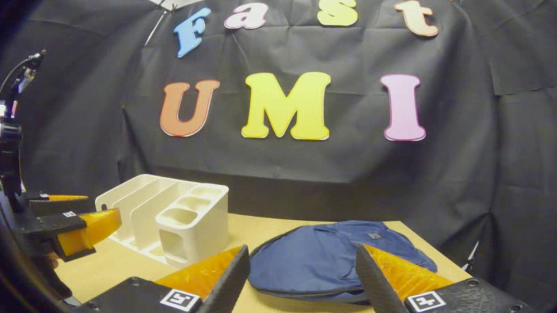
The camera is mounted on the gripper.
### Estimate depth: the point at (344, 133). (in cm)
79.8 cm

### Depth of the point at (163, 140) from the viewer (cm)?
94.3 cm

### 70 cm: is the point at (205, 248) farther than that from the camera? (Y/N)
N

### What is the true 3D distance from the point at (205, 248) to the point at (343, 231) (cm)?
33.7 cm

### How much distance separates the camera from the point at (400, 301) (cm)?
5.9 cm

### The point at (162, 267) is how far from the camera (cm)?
39.4 cm

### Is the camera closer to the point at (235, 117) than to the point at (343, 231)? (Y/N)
N

